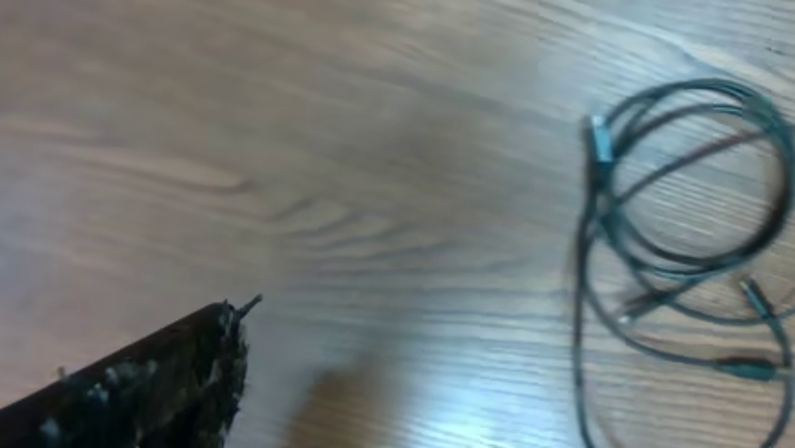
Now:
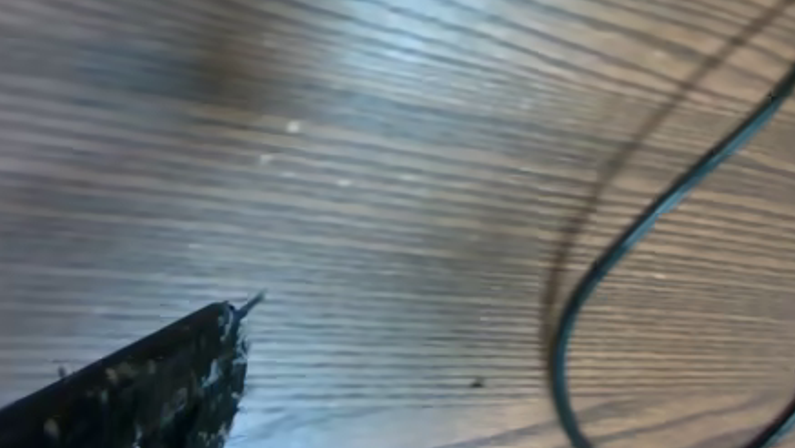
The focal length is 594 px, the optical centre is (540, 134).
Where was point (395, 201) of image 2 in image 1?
[689, 205]
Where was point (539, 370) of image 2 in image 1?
[747, 304]
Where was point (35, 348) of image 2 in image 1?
[554, 238]
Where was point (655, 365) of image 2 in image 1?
out of view
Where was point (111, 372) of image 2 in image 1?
on the gripper
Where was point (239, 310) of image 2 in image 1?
on the gripper
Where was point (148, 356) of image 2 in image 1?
on the gripper
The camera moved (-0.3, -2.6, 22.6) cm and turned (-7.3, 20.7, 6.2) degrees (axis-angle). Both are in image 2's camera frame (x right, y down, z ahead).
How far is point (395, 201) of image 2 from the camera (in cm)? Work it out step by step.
In image 1: (689, 205)
Lens distortion: small
Corrected for the turn = (689, 205) rotated by (7.3, -20.7, -6.2) degrees = (473, 123)
Parallax in x = 473 - 395 = 78 px
Pixels from centre = 473 - 540 = -67 px
Depth = (focal length · move right - pixels from centre · move ahead) / parallax = (594 · (-0.3) - (-67) · 22.6) / 78 = (-178.2 - (-1514.2)) / 78 = 1336 / 78 = 17.1 cm
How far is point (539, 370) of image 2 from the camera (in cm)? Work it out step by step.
In image 1: (747, 304)
Lens distortion: small
Corrected for the turn = (747, 304) rotated by (7.3, -20.7, -6.2) degrees = (534, 206)
Parallax in y = 206 - 370 = -164 px
Pixels from centre = 206 - 134 = 72 px
Depth = (focal length · move down - pixels from centre · move ahead) / parallax = (594 · (-2.6) - 72 · 22.6) / (-164) = (-1544.4 - 1627.2) / (-164) = -3171.6 / (-164) = 19.3 cm
